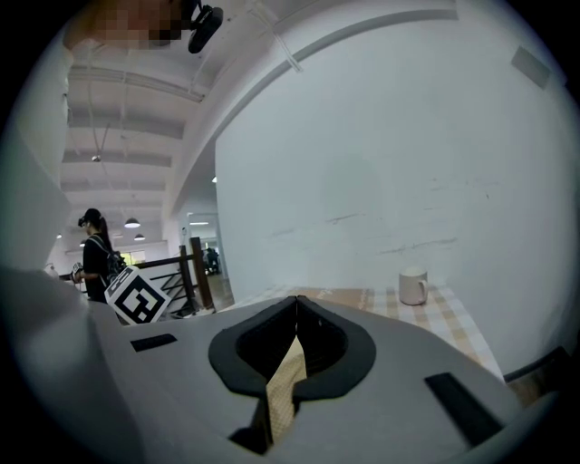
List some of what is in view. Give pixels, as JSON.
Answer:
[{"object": "cloth", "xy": [289, 375]}]

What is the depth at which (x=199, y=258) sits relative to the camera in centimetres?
185.2

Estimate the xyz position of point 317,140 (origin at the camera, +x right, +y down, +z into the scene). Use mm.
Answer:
(99, -410, 547)

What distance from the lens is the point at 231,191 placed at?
96.7 centimetres

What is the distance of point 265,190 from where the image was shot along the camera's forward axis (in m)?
0.75

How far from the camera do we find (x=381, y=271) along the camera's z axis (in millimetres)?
443

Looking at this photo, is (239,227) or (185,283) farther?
(185,283)

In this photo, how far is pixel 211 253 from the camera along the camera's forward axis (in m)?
4.40

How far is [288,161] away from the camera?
0.65 m

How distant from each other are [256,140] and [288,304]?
97.3 centimetres

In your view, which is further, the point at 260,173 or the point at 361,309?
the point at 260,173

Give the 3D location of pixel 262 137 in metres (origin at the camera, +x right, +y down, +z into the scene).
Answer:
(-0.208, -0.586, 0.746)

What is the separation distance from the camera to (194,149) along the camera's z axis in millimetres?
1446

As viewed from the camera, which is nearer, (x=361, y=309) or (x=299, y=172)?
(x=361, y=309)

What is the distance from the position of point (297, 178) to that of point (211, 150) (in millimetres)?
1373

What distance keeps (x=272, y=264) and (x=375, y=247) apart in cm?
53.6

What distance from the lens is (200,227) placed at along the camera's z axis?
3.94m

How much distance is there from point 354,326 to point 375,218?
475 millimetres
